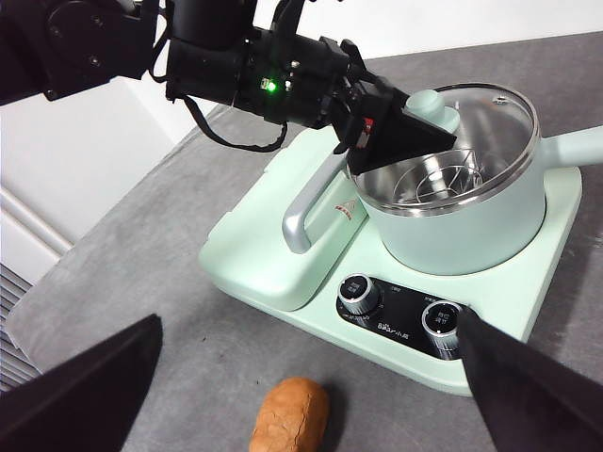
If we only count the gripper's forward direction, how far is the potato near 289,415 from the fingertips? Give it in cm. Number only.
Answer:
17.5
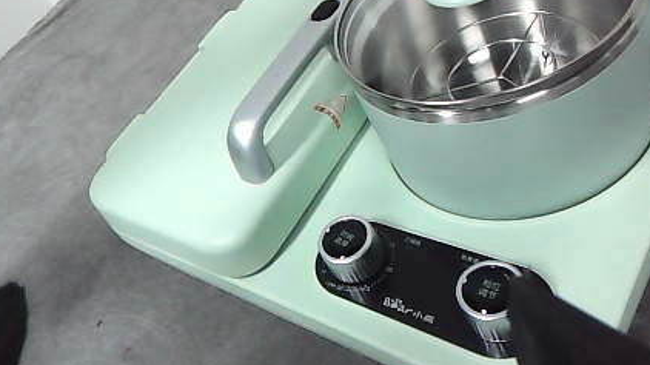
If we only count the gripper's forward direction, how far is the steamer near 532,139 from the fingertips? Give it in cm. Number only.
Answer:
20.1
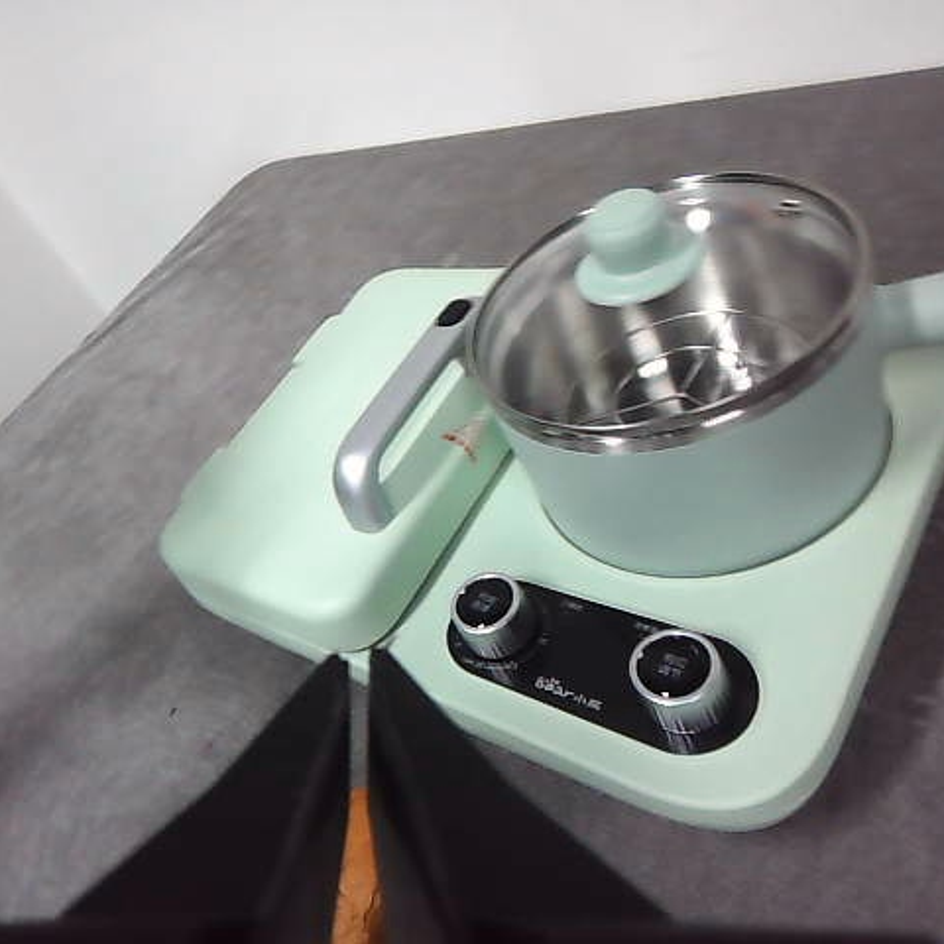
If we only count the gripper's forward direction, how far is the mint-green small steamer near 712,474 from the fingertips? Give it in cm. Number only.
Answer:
20.1
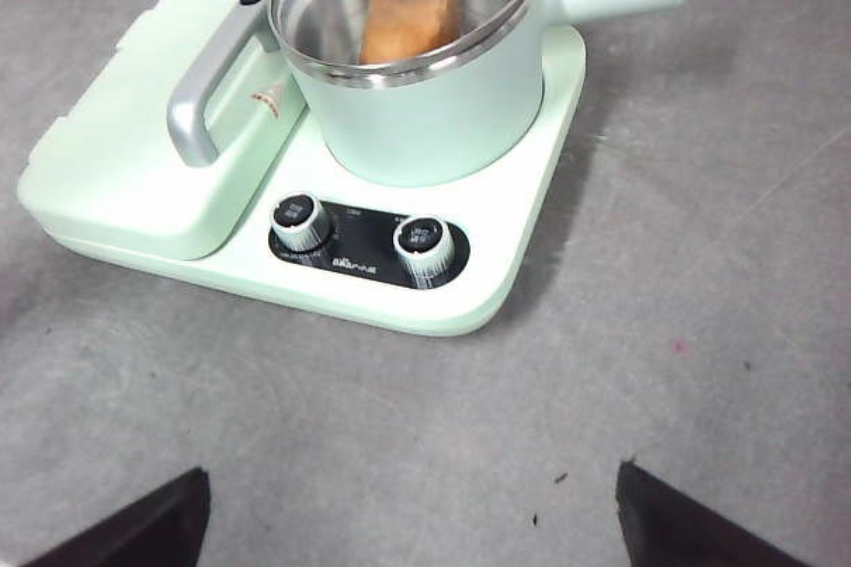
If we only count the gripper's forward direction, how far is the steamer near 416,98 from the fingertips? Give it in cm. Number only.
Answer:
26.7
